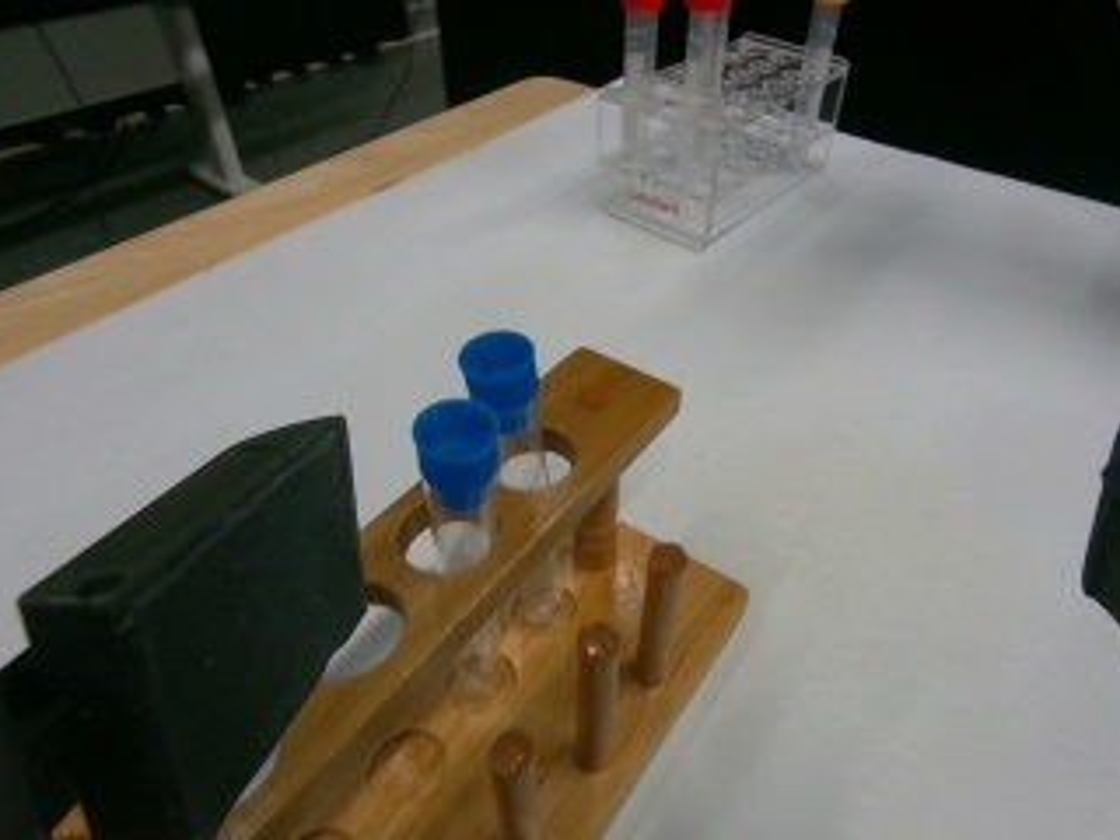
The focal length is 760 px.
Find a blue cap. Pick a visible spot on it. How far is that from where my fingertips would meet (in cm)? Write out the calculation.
Where the fingertips would meet: pixel (715, 472), depth ≈ 11.4 cm
Blue cap: pixel (456, 428), depth ≈ 14.8 cm
Forward = object depth - fingertip depth = 14.8 - 11.4 = 3.4 cm
Right of the fingertips ≈ -4.7 cm
Down from the fingertips ≈ -0.6 cm
Straight-line distance = sqrt(forward^2 + right^2 + down^2) = sqrt(3.4^2 + (-4.7)^2 + (-0.6)^2) = 5.8 cm
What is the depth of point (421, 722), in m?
0.21
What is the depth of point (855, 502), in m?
0.30
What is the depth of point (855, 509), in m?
0.30
